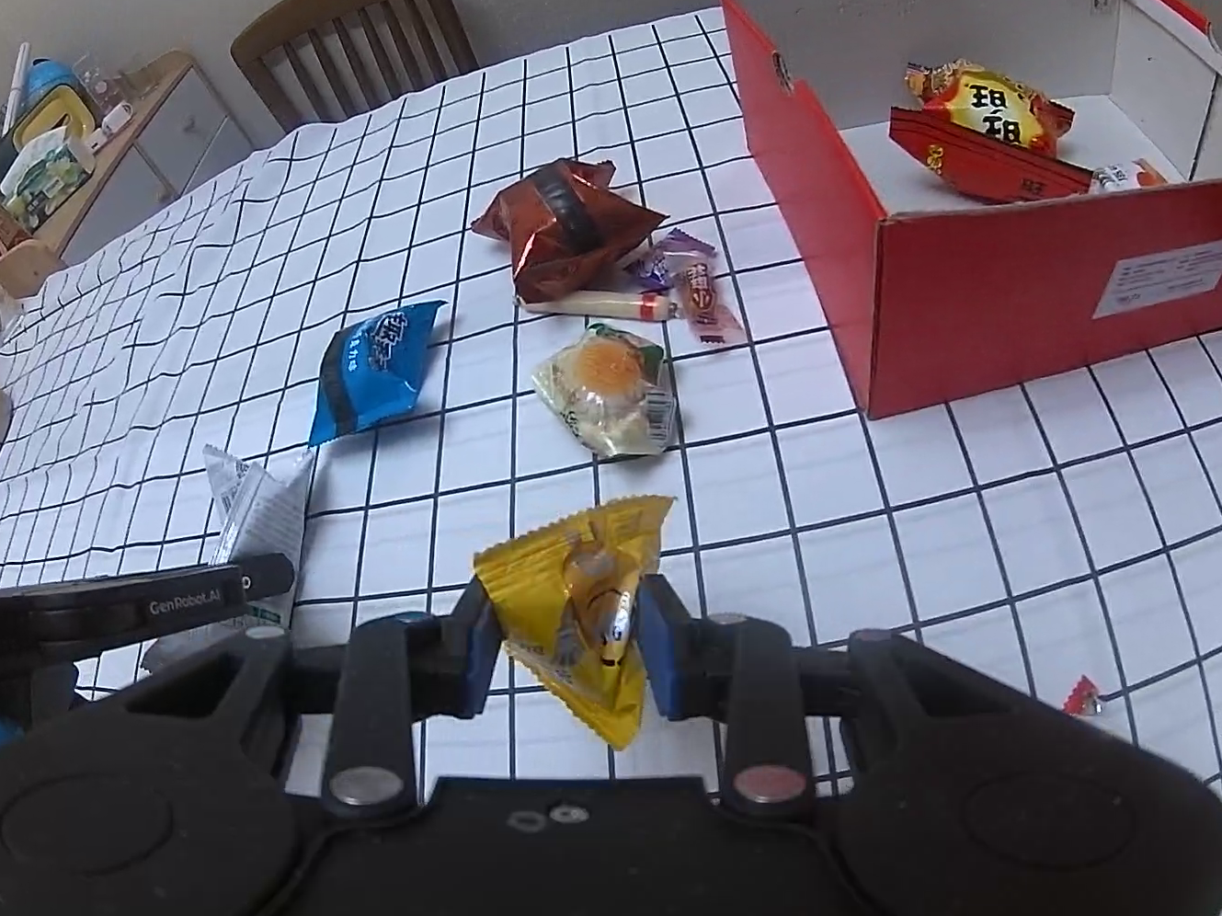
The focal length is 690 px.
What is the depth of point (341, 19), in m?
1.005
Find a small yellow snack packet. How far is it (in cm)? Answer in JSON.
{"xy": [563, 584], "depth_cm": 13.8}
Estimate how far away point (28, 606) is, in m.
0.152
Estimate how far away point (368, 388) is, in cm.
31.7
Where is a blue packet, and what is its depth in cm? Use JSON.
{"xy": [373, 364], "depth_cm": 31.8}
